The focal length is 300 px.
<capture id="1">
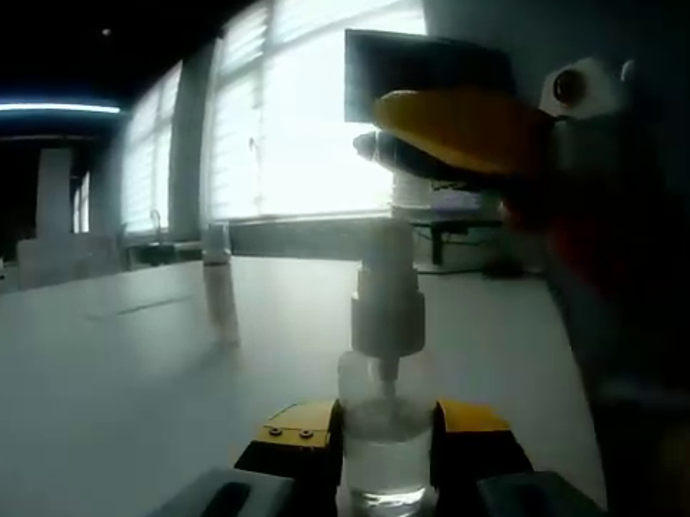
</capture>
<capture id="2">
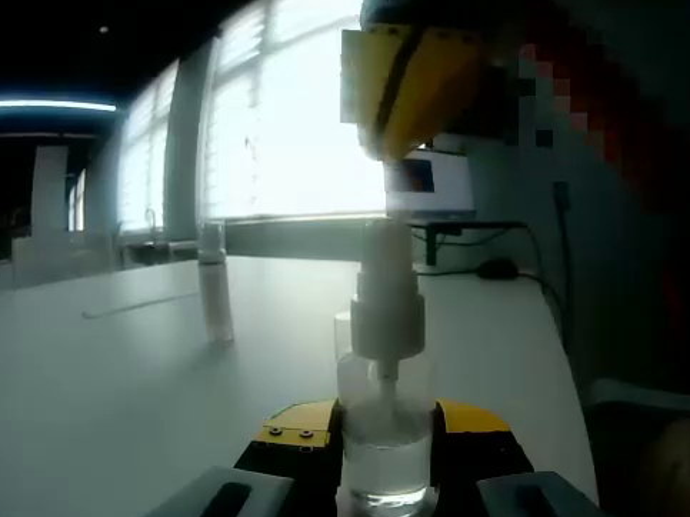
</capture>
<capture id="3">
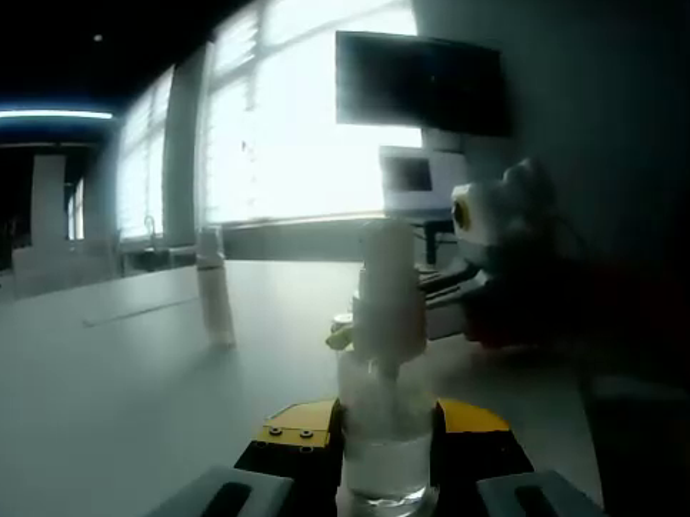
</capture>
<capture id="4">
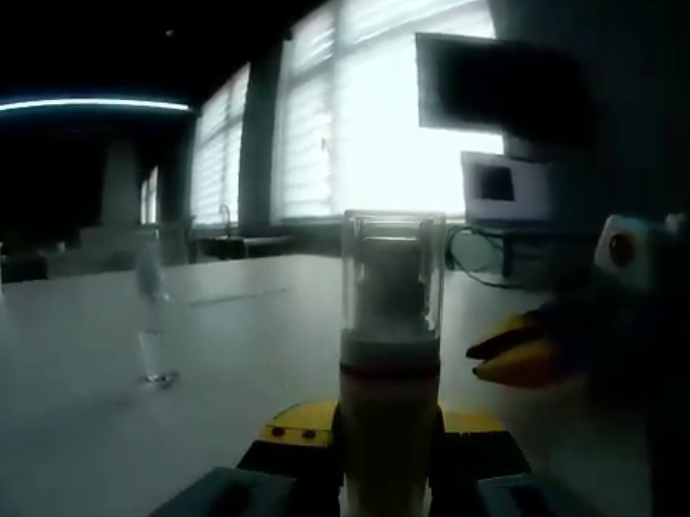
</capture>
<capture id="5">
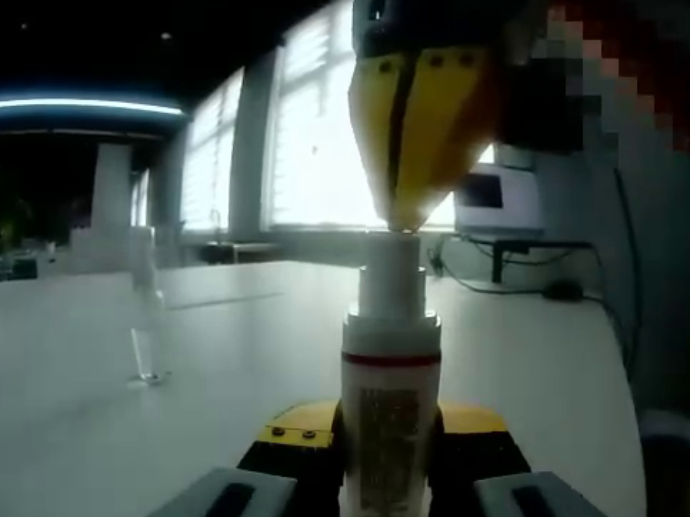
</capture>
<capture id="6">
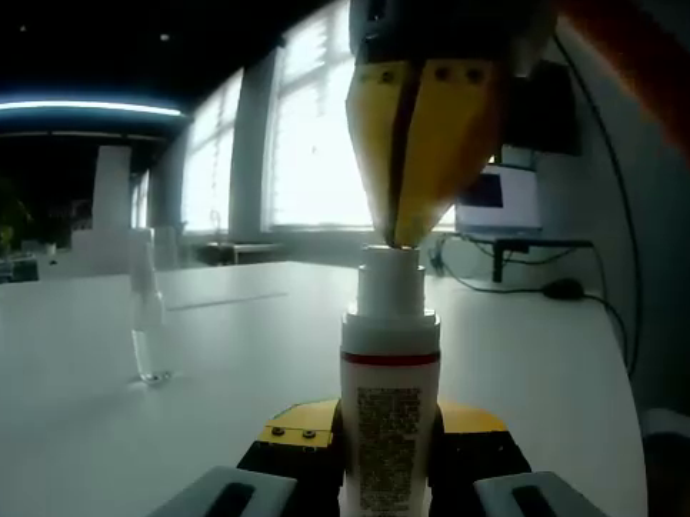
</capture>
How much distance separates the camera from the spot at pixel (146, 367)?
The camera is 0.6 ft from the spot at pixel (146, 367).

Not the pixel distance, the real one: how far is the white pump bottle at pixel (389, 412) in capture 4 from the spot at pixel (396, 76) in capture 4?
Around 5.7 ft, point to point.

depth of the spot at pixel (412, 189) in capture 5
Roughly 0.3 ft from the viewpoint.

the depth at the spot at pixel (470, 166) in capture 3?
It's about 3.3 ft away.

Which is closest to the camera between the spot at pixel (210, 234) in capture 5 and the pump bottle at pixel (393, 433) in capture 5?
The pump bottle at pixel (393, 433) in capture 5 sits closer.

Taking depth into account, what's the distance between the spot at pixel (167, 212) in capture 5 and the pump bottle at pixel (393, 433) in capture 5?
The distance is about 15.7 ft.

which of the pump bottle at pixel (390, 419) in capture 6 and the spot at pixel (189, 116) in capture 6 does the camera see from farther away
That would be the spot at pixel (189, 116) in capture 6.

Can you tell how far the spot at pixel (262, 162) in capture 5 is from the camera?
Roughly 8.0 ft from the viewpoint.

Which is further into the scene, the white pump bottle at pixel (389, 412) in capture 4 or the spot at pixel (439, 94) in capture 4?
The spot at pixel (439, 94) in capture 4 is more distant.

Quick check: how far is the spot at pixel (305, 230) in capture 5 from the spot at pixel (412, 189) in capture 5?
That's roughly 6.6 ft.

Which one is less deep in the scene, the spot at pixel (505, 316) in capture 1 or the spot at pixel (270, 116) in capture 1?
The spot at pixel (505, 316) in capture 1 is nearer the lens.

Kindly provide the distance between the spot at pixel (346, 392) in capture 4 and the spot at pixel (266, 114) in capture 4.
roughly 8.5 ft

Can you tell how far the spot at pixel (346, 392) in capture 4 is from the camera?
That's 0.3 ft.

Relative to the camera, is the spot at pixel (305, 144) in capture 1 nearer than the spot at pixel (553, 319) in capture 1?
no

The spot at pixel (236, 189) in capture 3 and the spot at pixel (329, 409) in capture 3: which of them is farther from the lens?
The spot at pixel (236, 189) in capture 3 is further away.

